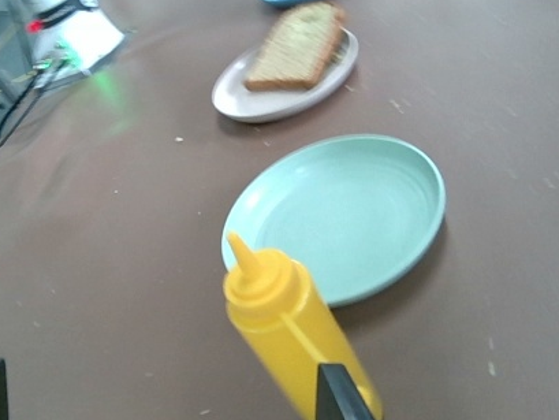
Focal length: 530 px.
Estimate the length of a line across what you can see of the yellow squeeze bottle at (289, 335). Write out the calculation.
Real size ≈ 4.4 cm
Opposite edges: (258, 354), (330, 312)
Apparent size = √((330 − 258)² + (354 − 312)²) = 83 px
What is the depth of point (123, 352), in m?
0.48
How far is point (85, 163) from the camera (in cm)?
82.5
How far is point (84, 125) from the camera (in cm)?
94.8
